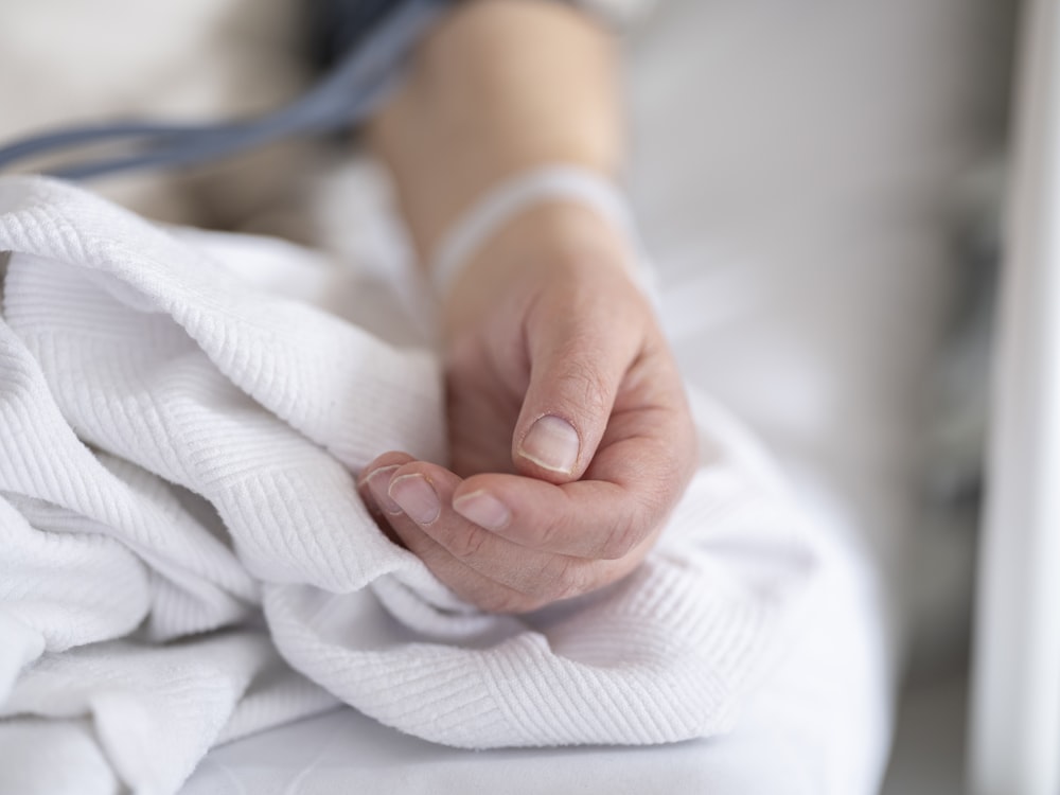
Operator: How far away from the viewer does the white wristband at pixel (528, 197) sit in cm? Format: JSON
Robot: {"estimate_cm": 45.1}
